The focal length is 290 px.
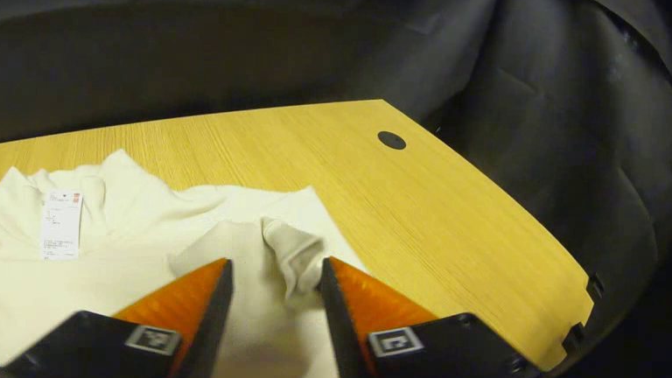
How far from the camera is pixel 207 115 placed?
334 millimetres

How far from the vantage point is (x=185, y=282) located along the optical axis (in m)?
0.11

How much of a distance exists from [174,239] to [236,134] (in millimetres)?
178

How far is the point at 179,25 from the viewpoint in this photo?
0.23 metres

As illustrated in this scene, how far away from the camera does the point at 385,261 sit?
0.25 m

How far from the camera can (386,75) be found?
0.55 meters

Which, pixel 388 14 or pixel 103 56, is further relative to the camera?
pixel 388 14

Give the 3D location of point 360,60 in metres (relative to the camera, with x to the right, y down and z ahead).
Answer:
(0.055, -0.267, 0.472)

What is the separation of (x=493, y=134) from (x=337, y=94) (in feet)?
1.67

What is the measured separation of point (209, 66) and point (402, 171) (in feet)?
0.99

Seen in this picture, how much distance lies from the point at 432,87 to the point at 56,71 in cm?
76.5

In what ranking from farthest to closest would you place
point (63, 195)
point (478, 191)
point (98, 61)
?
point (478, 191)
point (98, 61)
point (63, 195)

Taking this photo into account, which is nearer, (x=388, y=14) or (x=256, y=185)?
(x=256, y=185)

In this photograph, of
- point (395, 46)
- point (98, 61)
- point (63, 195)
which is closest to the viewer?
point (63, 195)

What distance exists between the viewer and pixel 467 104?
73.5cm

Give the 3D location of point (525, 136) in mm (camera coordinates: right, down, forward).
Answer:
(574, -143, 685)

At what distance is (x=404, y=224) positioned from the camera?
0.30m

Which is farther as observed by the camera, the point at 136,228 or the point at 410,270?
the point at 410,270

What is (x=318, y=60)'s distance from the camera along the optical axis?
40.7cm

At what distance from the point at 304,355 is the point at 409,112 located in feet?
2.18

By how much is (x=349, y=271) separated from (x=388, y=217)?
16.9 centimetres

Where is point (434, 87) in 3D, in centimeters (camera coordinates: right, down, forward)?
(26.8, -28.5, 65.8)

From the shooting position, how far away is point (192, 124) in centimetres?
30.8
